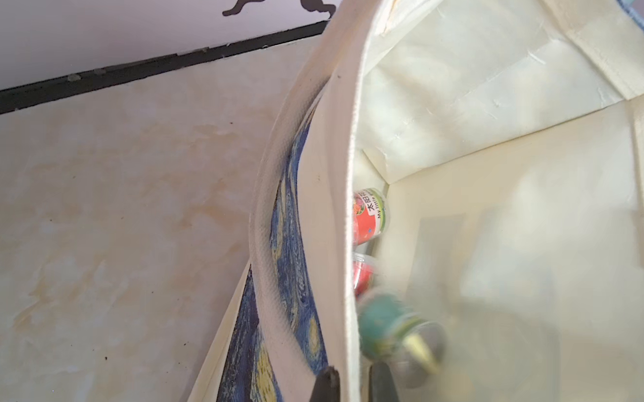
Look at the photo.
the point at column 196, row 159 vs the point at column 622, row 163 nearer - the point at column 622, row 163
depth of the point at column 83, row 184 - 0.356 meters
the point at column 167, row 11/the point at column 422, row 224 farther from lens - the point at column 167, row 11
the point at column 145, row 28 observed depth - 0.411 meters
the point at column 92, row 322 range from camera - 0.313 meters
